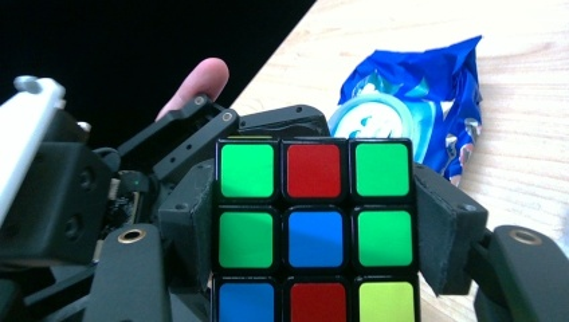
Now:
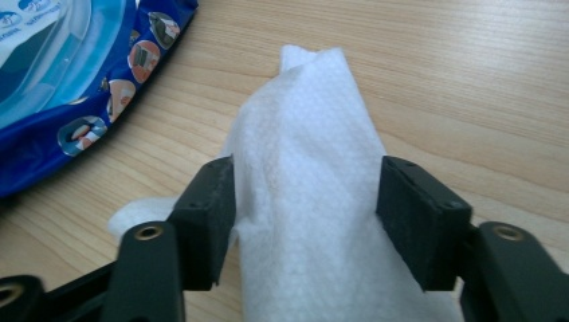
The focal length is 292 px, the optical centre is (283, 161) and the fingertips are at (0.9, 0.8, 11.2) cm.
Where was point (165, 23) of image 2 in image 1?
[475, 126]
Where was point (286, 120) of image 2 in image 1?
out of view
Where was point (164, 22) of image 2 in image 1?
[474, 125]
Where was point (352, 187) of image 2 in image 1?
out of view
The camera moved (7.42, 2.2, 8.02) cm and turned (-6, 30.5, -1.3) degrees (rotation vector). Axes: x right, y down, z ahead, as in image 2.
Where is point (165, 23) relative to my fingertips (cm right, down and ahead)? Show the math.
In image 1: (475, 126)
Lens distortion: small
With the camera's turn undone = (475, 126) rotated by (6, -30.5, 1.3) degrees = (300, 104)
Disparity in x = 300 - 165 = 135 px
Pixels from centre = 300 - 283 = 17 px
Depth = (focal length * move right - pixels from centre * move ahead) / disparity = (292 * 7.42 - 17 * 8.02) / 135 = (2166.64 - 136.34) / 135 = 2030.3 / 135 = 15.0 cm
Right of the camera = (x - centre x) * depth / focal length = (165 - 283) * 15.0 / 292 = -6.1 cm
Down from the camera = (y - centre y) * depth / focal length = (23 - 161) * 15.0 / 292 = -7.1 cm
Offset = (right, down, depth) - fingertips = (-6.1, -7.1, 15.0) - (0.9, 0.8, 11.2) = (-7.0, -7.9, 3.8) cm
Between the fingers? no
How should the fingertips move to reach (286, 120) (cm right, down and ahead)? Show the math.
In image 1: out of view, so can't triangulate
Estimated depth ~ 11.0 cm
Right of the camera = (x - centre x) * depth / focal length = (286 - 283) * 11.0 / 292 = 0.1 cm
Down from the camera = (y - centre y) * depth / focal length = (120 - 161) * 11.0 / 292 = -1.5 cm
Offset = (right, down, depth) - fingertips = (0.1, -1.5, 11.0) - (0.9, 0.8, 11.2) = (-0.8, -2.3, -0.2) cm
Between the fingers? no
